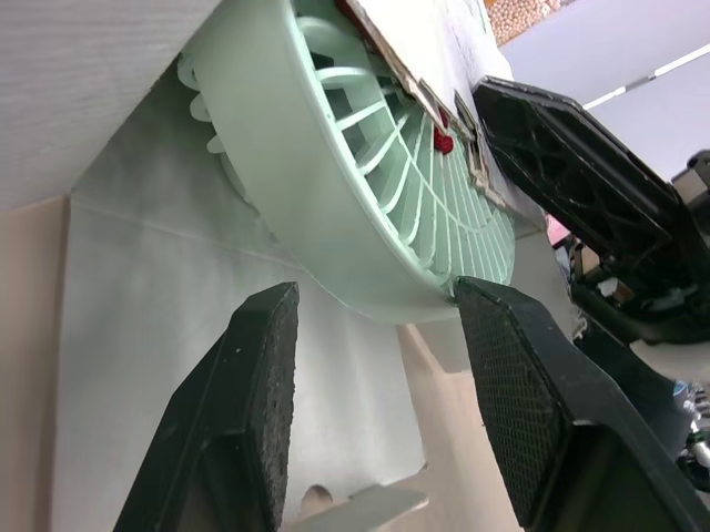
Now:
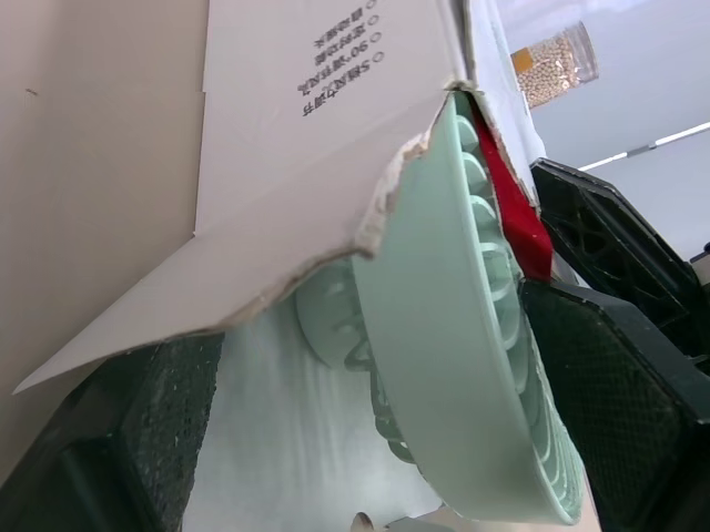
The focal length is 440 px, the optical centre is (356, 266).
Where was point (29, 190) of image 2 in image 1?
out of view
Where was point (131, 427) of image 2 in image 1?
on the gripper
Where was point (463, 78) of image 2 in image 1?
out of view
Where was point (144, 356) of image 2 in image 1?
on the gripper
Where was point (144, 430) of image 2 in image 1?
on the gripper
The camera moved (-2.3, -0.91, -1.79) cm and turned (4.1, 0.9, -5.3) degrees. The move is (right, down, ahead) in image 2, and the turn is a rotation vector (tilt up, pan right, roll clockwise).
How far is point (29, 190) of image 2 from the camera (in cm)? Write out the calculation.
In image 1: out of view, so can't triangulate
Depth ≈ 8.7 cm
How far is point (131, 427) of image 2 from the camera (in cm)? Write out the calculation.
In image 1: it moves with the camera, so can't triangulate
Depth ≈ 5.7 cm
